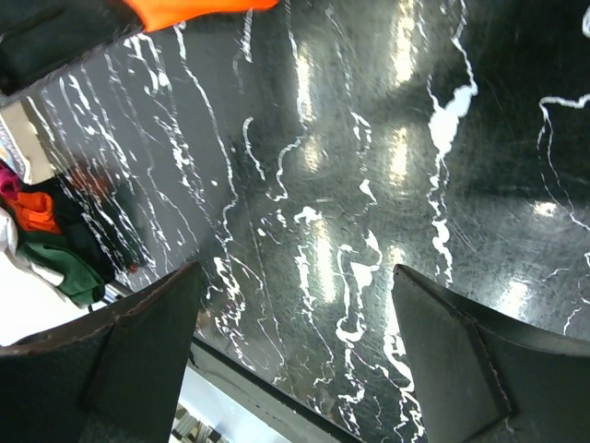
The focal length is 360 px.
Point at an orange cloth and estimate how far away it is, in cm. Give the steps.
Pixel: (33, 208)
Edge pixels: (32, 193), (32, 230)
Size in the image = 230 − 193 = 37 px
Physical size ≈ 5.0 cm
Distance from the camera = focal length × physical size / size in the image = 360 × 5.0 / 37 = 48.6 cm
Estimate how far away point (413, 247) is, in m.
0.184
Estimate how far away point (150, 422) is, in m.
0.098
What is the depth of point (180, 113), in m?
0.236
